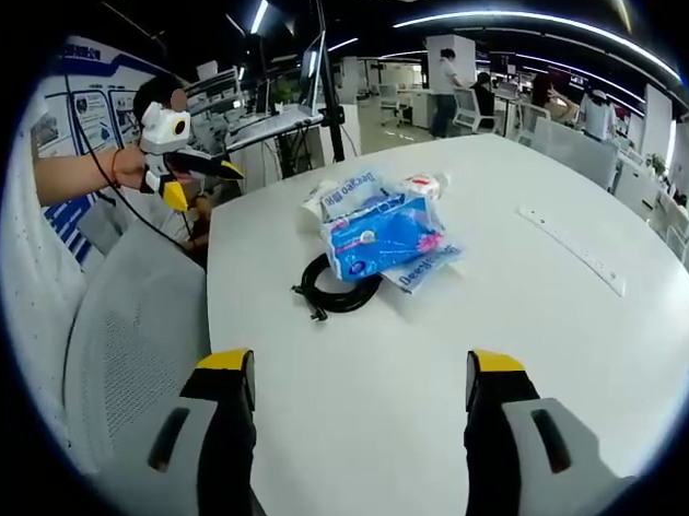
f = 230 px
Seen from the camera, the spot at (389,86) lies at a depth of twelve feet.
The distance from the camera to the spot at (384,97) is thirteen feet.
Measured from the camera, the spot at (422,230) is one foot away.
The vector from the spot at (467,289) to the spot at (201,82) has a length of eighteen feet.
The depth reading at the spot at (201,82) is ten feet.
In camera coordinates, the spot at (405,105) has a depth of twelve feet.
